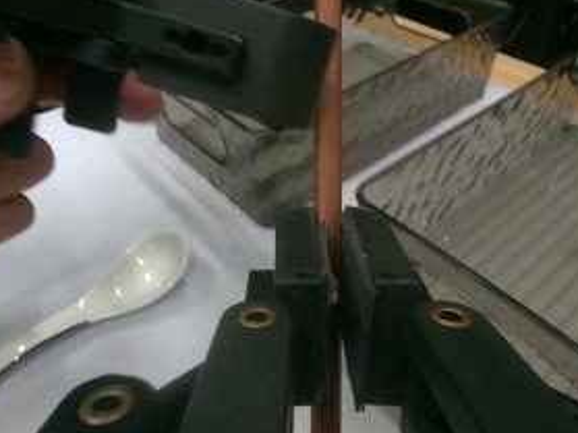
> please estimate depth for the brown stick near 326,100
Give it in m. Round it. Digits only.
0.10
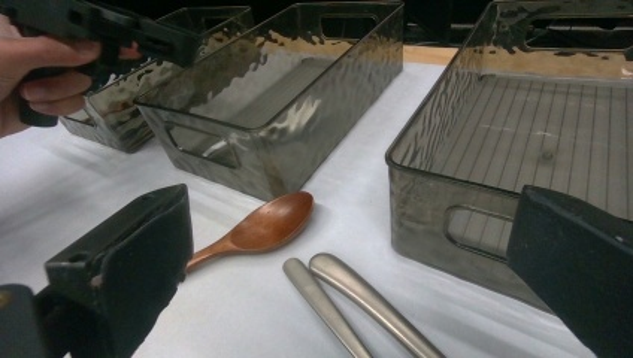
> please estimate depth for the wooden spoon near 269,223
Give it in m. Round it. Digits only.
0.23
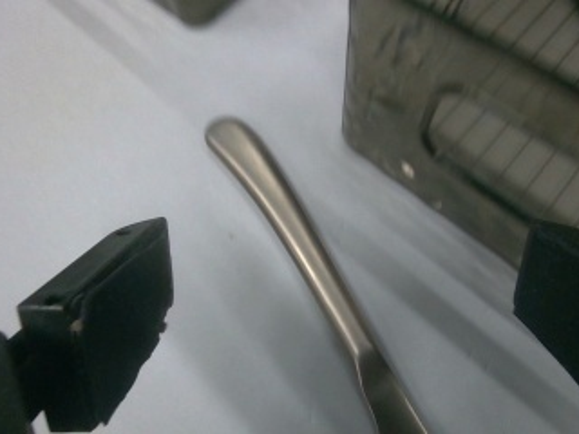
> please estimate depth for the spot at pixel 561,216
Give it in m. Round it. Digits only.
0.14
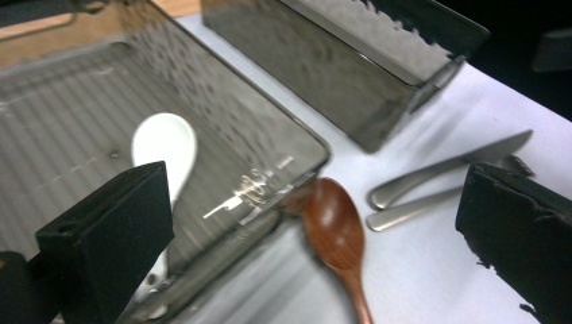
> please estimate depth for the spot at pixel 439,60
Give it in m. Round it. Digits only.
0.32
